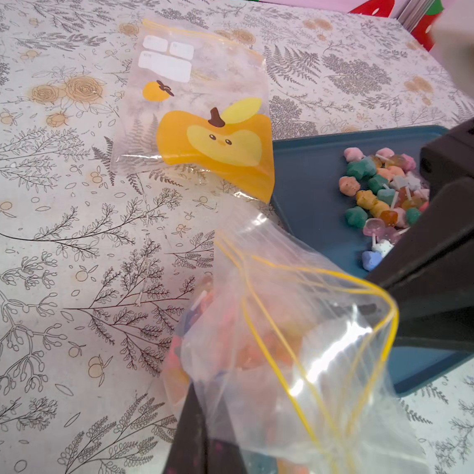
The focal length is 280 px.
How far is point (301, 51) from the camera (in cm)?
47.8
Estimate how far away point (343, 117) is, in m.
0.414
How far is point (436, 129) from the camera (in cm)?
44.4
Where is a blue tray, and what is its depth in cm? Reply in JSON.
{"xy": [309, 203], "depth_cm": 30.8}
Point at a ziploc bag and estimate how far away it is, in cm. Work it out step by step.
Pixel: (196, 102)
Edges: (125, 93), (270, 121)
Span in pixels = sqrt((270 - 125)**2 + (121 - 93)**2) = 148 px
Real span ~ 17.3 cm
Distance from the camera = focal length * real span / span in pixels = 280 * 17.3 / 148 = 32.7 cm
